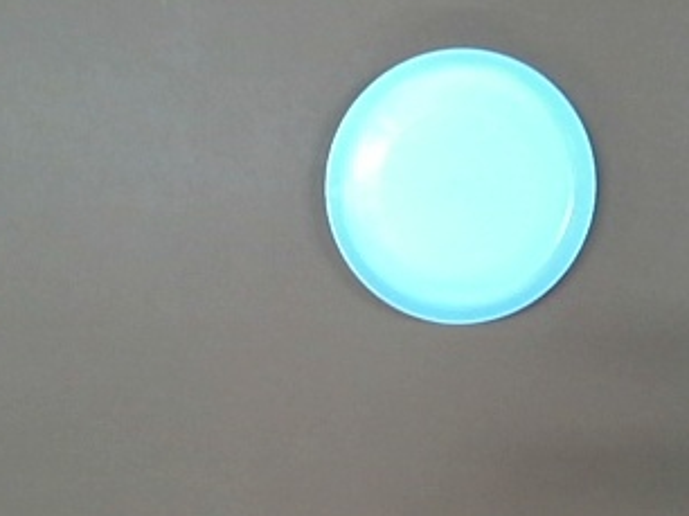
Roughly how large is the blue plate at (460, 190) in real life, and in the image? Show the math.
Actual size ≈ 18.6 cm
Edges: (460, 50), (460, 323)
Size in the image = 323 - 50 = 273 px
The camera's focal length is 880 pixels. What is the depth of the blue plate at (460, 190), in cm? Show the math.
Distance = focal length · actual size / size in the image = 880 · 18.6 / 273 = 60.0 cm
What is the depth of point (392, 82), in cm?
59.6
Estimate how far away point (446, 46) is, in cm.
60.1
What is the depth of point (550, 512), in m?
0.65
